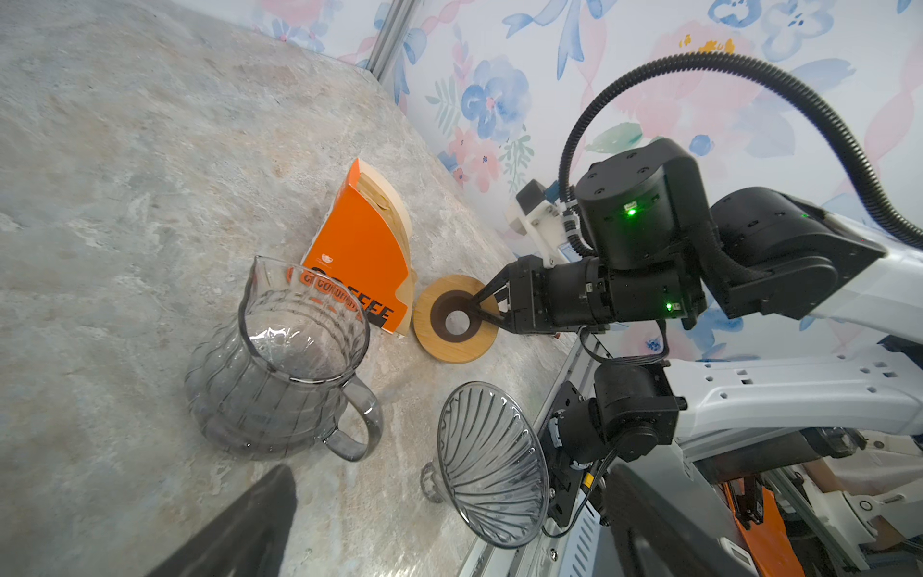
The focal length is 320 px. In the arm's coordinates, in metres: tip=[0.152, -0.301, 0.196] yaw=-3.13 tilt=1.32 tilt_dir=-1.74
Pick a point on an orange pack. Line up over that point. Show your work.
Orange pack: at (357, 253)
Where the gripper would land: (277, 572)
Gap right in the image ≈ -0.024 m (as if seen from straight overhead; perspective puts the point's pixel right of the landing spot)
Gap up in the image ≈ 0.204 m
Image right, in the arm's axes = (cos(yaw), sin(yaw)) = (cos(-3.13), sin(-3.13)) = (-1.000, -0.012)
Image up, in the arm's axes = (-sin(yaw), cos(yaw)) = (0.012, -1.000)
Move = gap right * image right + gap up * image up = -0.024 * (-1.000, -0.012) + 0.204 * (0.012, -1.000) = (0.026, -0.204) m
New position = tip + move = (0.152, -0.301) + (0.026, -0.204) = (0.178, -0.505) m
Distance to move = sqrt(0.026^2 + (-0.204)^2) = 0.206 m
Lined up to begin with (within 0.02 m)? 0.206 >= 0.02, so no
